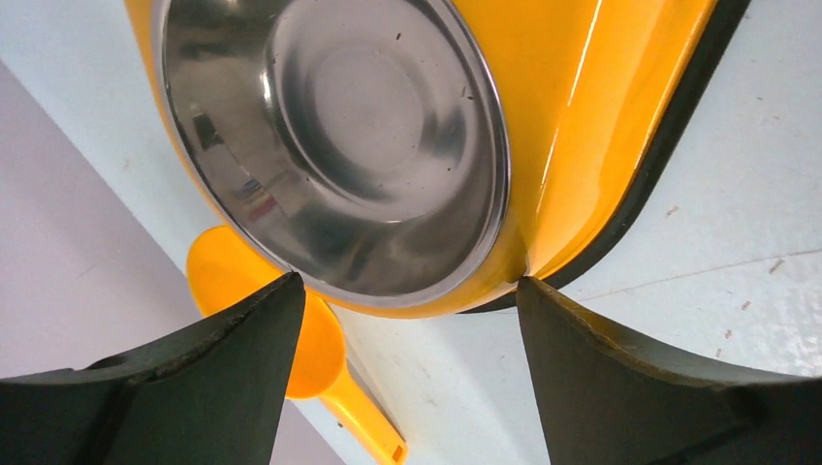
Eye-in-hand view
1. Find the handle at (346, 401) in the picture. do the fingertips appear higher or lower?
higher
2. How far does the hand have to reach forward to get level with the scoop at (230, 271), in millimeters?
42 mm
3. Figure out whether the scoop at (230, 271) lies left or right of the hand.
left
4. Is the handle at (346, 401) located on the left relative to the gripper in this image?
yep
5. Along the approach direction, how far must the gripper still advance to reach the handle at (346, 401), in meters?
0.006 m
